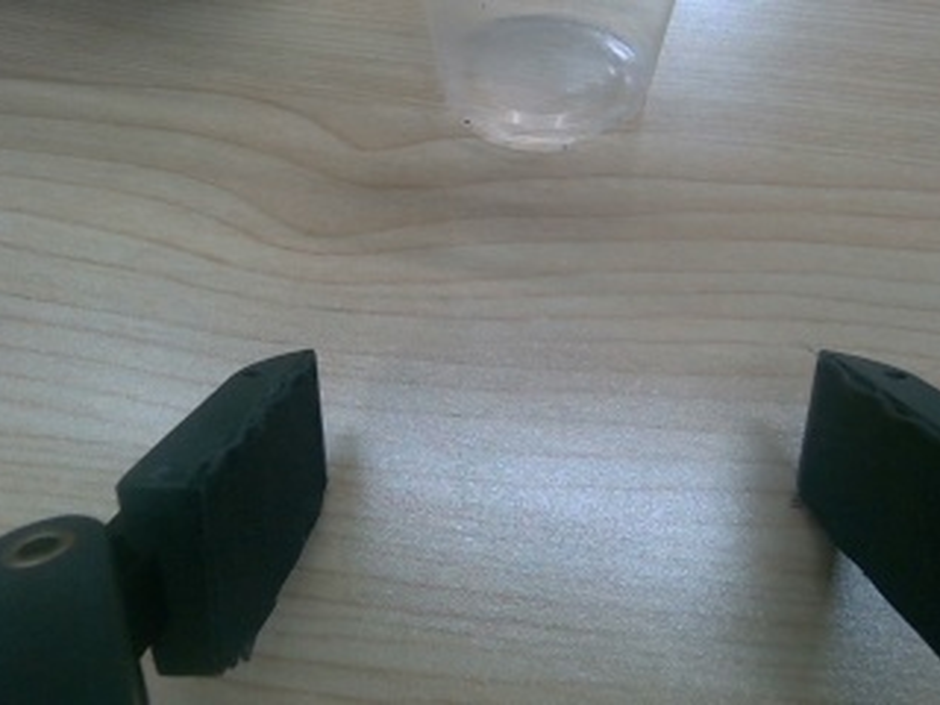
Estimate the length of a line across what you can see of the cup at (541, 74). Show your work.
True size ~ 5.0 cm
Endpoints: (439, 74), (650, 74)
Size in pixels = 650 - 439 = 211 px
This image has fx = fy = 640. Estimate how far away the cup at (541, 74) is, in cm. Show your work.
Depth = focal length * true size / size in pixels = 640 * 5.0 / 211 = 15.2 cm
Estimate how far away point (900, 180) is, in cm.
13.6
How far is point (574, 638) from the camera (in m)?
0.095
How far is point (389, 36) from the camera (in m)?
0.160
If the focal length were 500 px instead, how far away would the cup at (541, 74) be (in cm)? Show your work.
Depth = focal length * true size / size in pixels = 500 * 5.0 / 211 = 11.8 cm
